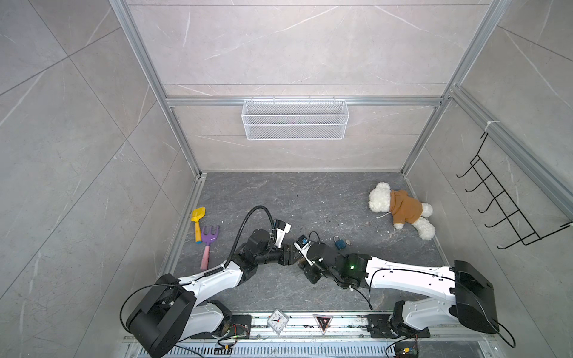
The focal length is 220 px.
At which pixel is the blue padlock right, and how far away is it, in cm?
(340, 244), 94.5 cm
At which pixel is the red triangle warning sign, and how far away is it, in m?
(323, 321), 0.753 m
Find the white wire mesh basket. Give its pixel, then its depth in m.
(331, 125), 1.013 m
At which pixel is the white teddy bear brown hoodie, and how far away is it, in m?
(403, 208), 0.978 m
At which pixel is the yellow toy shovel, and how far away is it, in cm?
(198, 213), 103.3 cm
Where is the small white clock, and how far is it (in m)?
(278, 321), 0.748 m
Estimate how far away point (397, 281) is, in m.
0.494
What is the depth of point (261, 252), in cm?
68.2
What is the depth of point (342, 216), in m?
1.043
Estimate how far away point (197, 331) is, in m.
0.555
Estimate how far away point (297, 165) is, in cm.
123.8
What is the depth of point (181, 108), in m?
0.979
